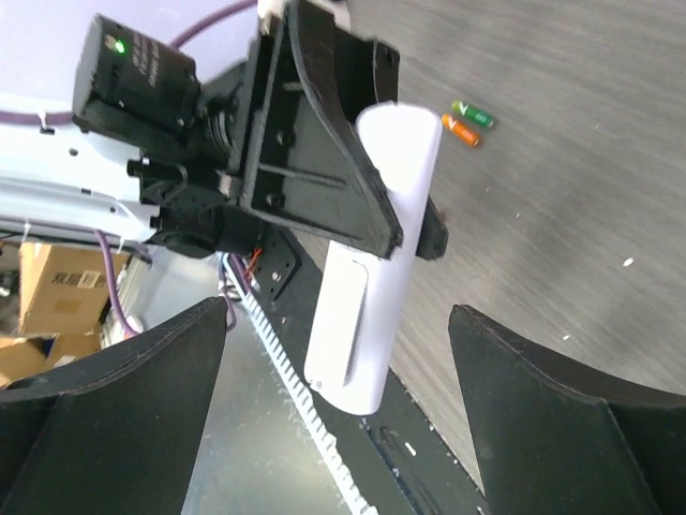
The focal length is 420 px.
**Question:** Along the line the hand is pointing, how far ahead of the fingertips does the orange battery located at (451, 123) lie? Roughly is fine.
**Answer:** 234 millimeters.

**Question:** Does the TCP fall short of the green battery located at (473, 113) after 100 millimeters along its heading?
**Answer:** Yes.

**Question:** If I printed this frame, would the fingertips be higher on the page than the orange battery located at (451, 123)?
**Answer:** No.

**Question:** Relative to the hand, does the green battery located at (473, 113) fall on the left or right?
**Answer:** Right.

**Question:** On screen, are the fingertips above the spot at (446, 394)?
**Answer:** Yes.

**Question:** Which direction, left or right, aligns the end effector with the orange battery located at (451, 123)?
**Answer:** Right.

